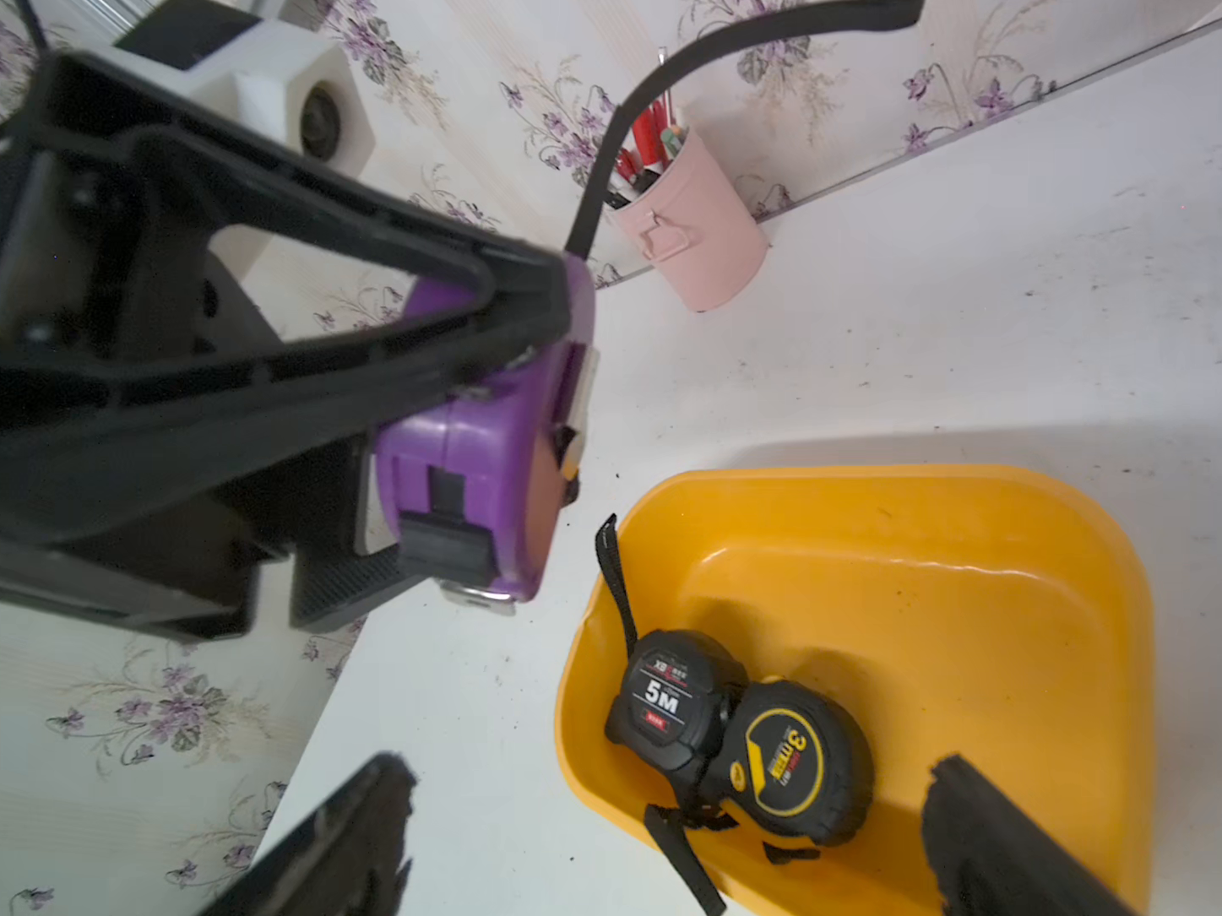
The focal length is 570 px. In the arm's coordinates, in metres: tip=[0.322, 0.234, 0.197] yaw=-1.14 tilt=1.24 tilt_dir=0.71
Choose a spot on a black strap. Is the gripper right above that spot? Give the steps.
Black strap: pixel (607, 548)
Where the gripper would land: (976, 885)
Offset right in the image ≈ -0.135 m
Offset up in the image ≈ 0.152 m
Image right, in the arm's axes = (cos(yaw), sin(yaw)) = (cos(-1.14), sin(-1.14)) = (0.418, -0.909)
Image up, in the arm's axes = (-sin(yaw), cos(yaw)) = (0.909, 0.418)
Move = offset right * image right + offset up * image up = -0.135 * (0.418, -0.909) + 0.152 * (0.909, 0.418) = (0.082, 0.186) m
New position = tip + move = (0.322, 0.234) + (0.082, 0.186) = (0.404, 0.420) m
Length of the move = sqrt(0.082^2 + 0.186^2) = 0.203 m
Lined up (within 0.02 m)? 0.203 >= 0.02, so no
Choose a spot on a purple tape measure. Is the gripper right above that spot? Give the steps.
Purple tape measure: pixel (477, 463)
Where the gripper would land: (976, 885)
Offset right in the image ≈ -0.017 m
Offset up in the image ≈ 0.050 m
Image right, in the arm's axes = (cos(yaw), sin(yaw)) = (cos(-1.14), sin(-1.14)) = (0.418, -0.909)
Image up, in the arm's axes = (-sin(yaw), cos(yaw)) = (0.909, 0.418)
Move = offset right * image right + offset up * image up = -0.017 * (0.418, -0.909) + 0.050 * (0.909, 0.418) = (0.038, 0.036) m
New position = tip + move = (0.322, 0.234) + (0.038, 0.036) = (0.360, 0.270) m
Length of the move = sqrt(0.038^2 + 0.036^2) = 0.052 m
Lined up (within 0.02 m)? 0.052 >= 0.02, so no
